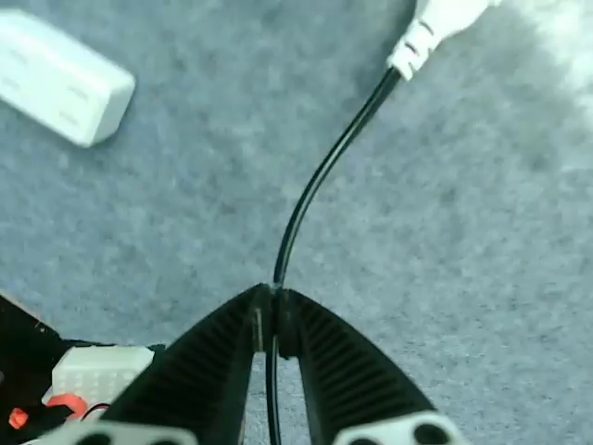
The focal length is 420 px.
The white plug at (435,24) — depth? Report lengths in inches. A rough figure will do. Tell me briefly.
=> The white plug at (435,24) is at a depth of 5 inches.
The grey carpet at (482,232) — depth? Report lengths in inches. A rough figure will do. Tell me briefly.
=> The grey carpet at (482,232) is at a depth of 7 inches.
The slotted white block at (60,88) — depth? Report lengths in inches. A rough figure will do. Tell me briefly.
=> The slotted white block at (60,88) is at a depth of 6 inches.
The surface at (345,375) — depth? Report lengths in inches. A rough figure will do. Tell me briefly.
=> The surface at (345,375) is at a depth of 4 inches.
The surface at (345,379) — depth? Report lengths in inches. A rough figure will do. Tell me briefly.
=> The surface at (345,379) is at a depth of 4 inches.
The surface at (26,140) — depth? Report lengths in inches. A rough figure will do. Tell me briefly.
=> The surface at (26,140) is at a depth of 7 inches.
